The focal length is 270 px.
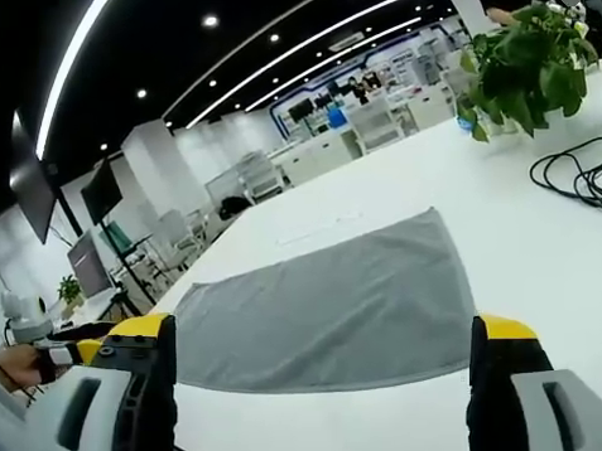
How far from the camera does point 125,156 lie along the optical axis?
457.6cm

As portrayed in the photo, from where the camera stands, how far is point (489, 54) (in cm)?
35.2

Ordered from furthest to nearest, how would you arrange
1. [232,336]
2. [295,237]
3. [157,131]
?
[157,131] → [295,237] → [232,336]

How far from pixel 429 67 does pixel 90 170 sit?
624.2cm

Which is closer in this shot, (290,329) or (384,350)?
(384,350)

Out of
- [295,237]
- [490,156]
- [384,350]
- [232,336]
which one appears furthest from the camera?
[295,237]

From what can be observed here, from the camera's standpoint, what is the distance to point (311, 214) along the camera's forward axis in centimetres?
83.5

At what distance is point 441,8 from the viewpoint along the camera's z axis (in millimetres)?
4107

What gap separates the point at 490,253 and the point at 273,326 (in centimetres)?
35.5

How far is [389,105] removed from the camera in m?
2.546

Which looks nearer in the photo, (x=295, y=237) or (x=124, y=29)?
(x=295, y=237)

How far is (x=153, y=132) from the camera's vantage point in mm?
4154

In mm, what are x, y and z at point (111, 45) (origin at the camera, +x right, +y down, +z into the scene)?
(-2237, -1964, 1949)

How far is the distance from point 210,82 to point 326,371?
5523mm

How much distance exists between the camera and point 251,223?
1.150 meters

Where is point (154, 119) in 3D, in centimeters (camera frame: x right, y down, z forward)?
(-285.1, -196.5, 428.4)

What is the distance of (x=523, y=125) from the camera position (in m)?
0.345

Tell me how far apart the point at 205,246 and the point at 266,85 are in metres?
3.938

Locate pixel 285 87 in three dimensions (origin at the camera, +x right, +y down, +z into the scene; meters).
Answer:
(-0.372, -3.099, 5.454)

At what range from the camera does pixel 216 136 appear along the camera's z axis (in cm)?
577.5

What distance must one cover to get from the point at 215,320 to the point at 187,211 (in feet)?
13.750

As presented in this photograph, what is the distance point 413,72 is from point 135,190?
5.325 metres

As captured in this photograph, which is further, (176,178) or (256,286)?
(176,178)
